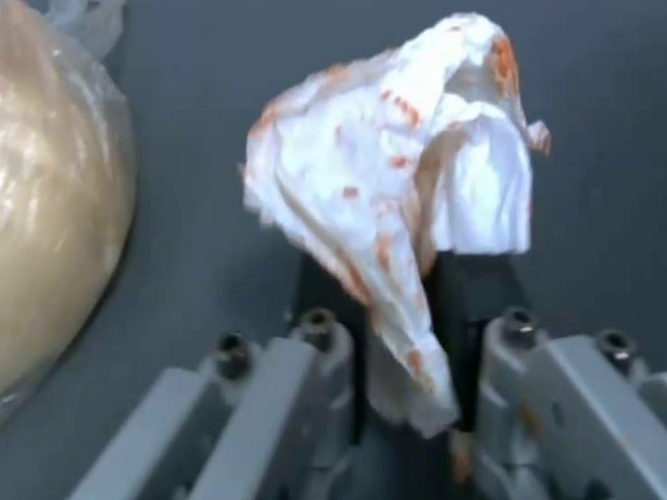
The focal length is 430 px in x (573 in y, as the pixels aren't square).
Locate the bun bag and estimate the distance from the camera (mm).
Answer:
[10, 239], 93 mm

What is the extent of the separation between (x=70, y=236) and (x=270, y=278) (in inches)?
1.87

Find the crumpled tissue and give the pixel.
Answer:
(397, 150)

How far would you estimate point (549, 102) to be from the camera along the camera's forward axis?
138 millimetres

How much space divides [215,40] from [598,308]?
0.146m

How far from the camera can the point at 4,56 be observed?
92mm

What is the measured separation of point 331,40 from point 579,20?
0.307 ft

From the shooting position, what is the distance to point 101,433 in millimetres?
102

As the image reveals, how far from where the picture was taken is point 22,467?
99 mm

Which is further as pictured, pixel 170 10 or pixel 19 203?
pixel 170 10

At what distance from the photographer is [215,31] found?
16.9cm

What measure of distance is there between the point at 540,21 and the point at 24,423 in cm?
18.5

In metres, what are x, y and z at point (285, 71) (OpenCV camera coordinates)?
(-0.017, -0.048, 0.155)

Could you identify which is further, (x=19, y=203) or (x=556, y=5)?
(x=556, y=5)

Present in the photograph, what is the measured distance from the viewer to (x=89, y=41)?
17.0 centimetres

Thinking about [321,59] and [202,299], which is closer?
[202,299]

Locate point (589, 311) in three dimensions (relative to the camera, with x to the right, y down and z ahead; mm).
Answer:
(64, 12, 105)

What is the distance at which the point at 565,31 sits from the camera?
6.05 inches

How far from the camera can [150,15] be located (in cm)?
17.7
